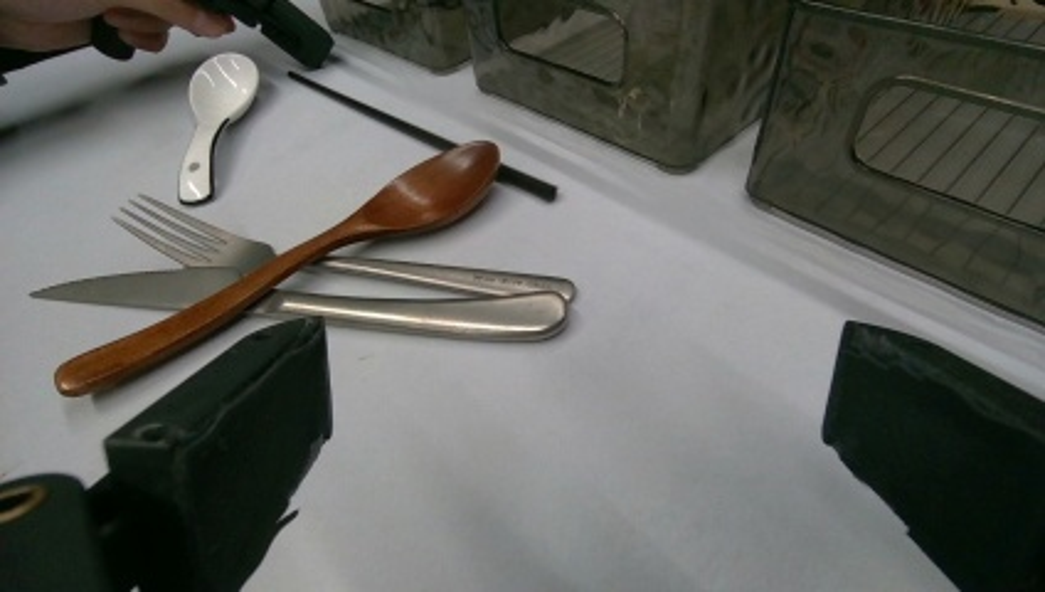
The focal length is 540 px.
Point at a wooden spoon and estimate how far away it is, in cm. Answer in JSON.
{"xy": [296, 260], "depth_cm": 20.7}
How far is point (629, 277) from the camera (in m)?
0.198
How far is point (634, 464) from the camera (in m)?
0.149
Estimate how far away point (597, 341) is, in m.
0.180
